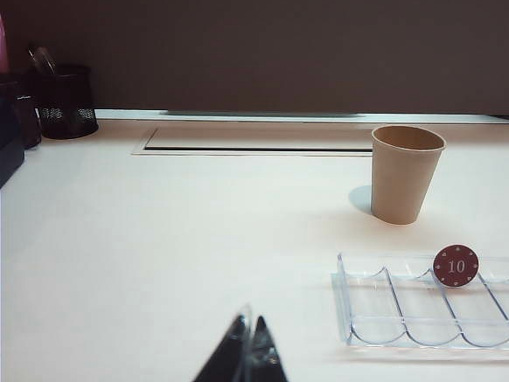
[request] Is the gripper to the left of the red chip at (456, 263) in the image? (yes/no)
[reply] yes
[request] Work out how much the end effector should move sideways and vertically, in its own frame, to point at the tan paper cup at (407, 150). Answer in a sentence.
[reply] Aligning the claw with the tan paper cup at (407, 150) in the end effector's frame takes 12.5 centimetres right and 9.2 centimetres down.
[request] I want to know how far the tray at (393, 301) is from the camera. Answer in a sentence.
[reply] The picture puts the tray at (393, 301) at a depth of 32.6 centimetres.
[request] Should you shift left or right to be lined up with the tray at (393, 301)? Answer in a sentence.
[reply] To bring the tool in line with the tray at (393, 301), nudge it right.
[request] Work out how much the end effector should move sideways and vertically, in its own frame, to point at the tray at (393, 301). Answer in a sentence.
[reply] Aligning the claw with the tray at (393, 301) in the gripper's frame takes 9.5 centimetres right and 17.1 centimetres down.
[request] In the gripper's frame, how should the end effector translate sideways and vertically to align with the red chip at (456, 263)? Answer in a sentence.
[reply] To line the gripper up with the red chip at (456, 263) in its own frame, it should move 15.2 centimetres right and 15.4 centimetres down.
